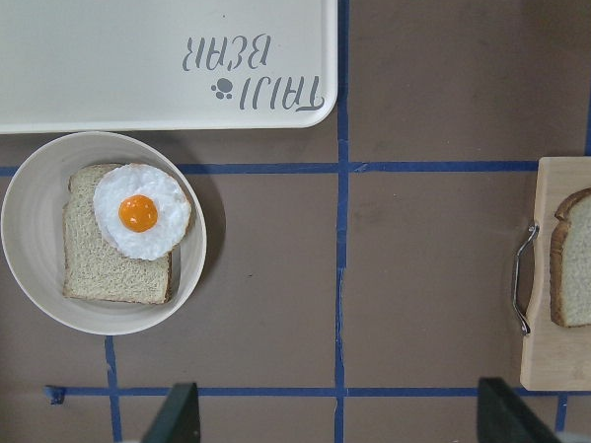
Q: distance from camera to pixel column 18, row 107, in centimeters? Return JSON.
A: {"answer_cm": 44.5}
Q: Along the viewing direction, how far away is pixel column 48, row 28, in centimeters? Return JSON.
A: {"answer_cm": 43.2}
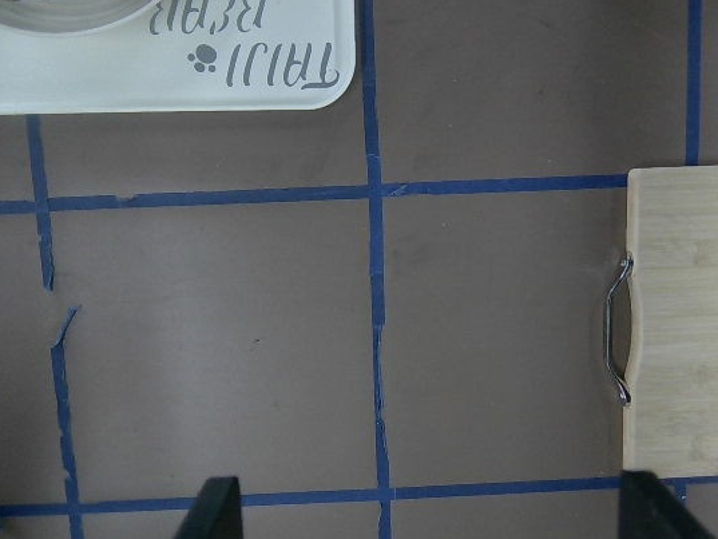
Q: distance from camera to pixel column 317, row 230, in centimeters? Return JSON.
A: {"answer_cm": 46.3}
Q: Along the viewing direction, how far away is pixel column 405, row 399, in centimeters? Return JSON.
A: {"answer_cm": 48.2}
